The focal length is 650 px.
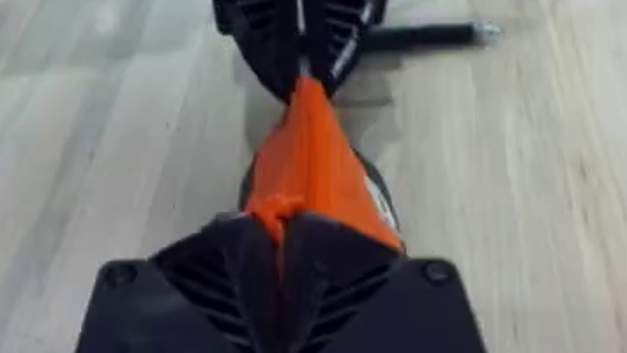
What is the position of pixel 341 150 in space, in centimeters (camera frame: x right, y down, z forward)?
(1.0, -0.9, 23.3)

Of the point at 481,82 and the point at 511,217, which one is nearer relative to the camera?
the point at 511,217

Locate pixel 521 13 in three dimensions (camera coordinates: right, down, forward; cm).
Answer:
(14.0, -11.0, 44.5)

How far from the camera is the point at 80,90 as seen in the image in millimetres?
423

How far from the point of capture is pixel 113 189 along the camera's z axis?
0.37 metres

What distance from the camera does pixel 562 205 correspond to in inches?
13.80

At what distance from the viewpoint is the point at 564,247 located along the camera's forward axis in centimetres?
33.5

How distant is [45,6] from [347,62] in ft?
0.97

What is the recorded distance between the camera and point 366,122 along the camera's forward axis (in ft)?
1.29

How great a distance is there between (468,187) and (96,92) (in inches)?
9.64

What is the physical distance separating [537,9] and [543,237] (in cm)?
18.3

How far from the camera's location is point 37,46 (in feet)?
1.49

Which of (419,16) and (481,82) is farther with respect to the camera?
(419,16)

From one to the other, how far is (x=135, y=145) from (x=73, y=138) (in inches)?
1.66

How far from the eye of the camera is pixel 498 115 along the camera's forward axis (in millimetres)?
391

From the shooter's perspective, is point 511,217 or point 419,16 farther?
point 419,16

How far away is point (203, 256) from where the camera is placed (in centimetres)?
15.1

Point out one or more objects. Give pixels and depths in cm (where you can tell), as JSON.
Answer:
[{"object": "orange bag", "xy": [308, 184]}, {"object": "pale wood worktop", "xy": [619, 219], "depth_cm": 34.4}, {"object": "dark pen", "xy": [417, 37], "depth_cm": 42.9}]
